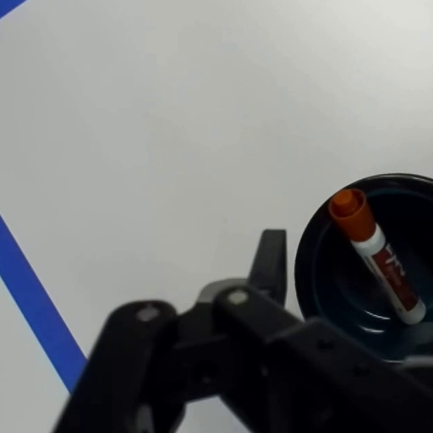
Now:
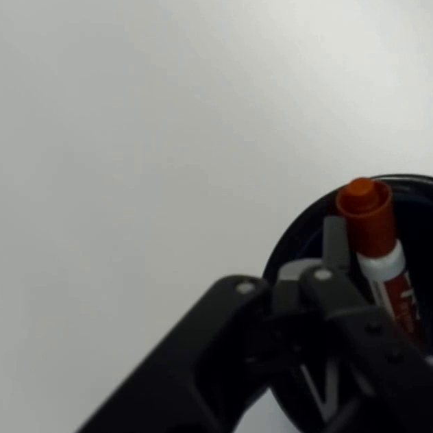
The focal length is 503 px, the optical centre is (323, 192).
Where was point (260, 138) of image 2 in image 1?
[321, 128]
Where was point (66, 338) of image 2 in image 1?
[173, 280]
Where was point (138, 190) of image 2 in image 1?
[225, 168]
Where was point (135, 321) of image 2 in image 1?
[225, 269]
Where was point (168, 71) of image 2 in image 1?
[246, 70]
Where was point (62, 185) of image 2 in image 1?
[165, 162]
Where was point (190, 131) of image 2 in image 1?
[265, 121]
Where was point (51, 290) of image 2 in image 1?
[160, 244]
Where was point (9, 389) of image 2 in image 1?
hidden
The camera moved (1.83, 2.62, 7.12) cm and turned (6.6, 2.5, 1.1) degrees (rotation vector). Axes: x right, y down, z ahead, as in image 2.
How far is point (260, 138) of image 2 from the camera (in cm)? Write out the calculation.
Match in image 1: (321, 128)
Lens distortion: small
With the camera's turn undone = (321, 128) rotated by (-6.6, -2.5, -1.1) degrees = (298, 187)
Parallax in y = 187 - 138 = 49 px
Pixels from centre = 187 - 192 = -5 px
Depth = (focal length * move down - pixels from centre * move ahead) / parallax = (503 * 2.62 - (-5) * 7.12) / 49 = (1317.86 - (-35.6)) / 49 = 1353.46 / 49 = 27.6 cm
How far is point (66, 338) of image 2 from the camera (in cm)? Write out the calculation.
Match in image 1: (173, 280)
Lens distortion: small
With the camera's turn undone = (173, 280) rotated by (-6.6, -2.5, -1.1) degrees = (147, 346)
Parallax in x = 147 - 66 = 81 px
Pixels from centre = 147 - 323 = -176 px
Depth = (focal length * move right - pixels from centre * move ahead) / parallax = (503 * 1.83 - (-176) * 7.12) / 81 = (920.49 - (-1253.12)) / 81 = 2173.61 / 81 = 26.8 cm
